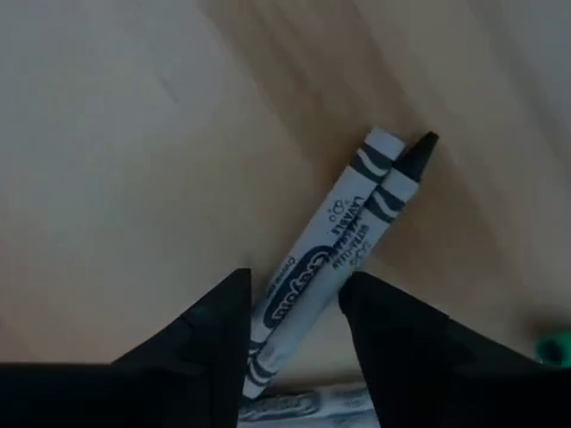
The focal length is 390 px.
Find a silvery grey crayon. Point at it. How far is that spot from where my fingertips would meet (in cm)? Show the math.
Where the fingertips would meet: at (299, 280), depth ≈ 10.9 cm
Silvery grey crayon: at (340, 251), depth ≈ 9.9 cm
Forward = object depth − fingertip depth = 9.9 − 10.9 = -1.0 cm
Right of the fingertips ≈ 1.0 cm
Down from the fingertips ≈ -0.9 cm
Straight-line distance = √(forward² + right² + down²) = √((-1.0)² + 1.0² + (-0.9)²) = 1.7 cm
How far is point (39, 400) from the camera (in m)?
0.036
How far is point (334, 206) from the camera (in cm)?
9.7
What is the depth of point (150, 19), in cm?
9.1
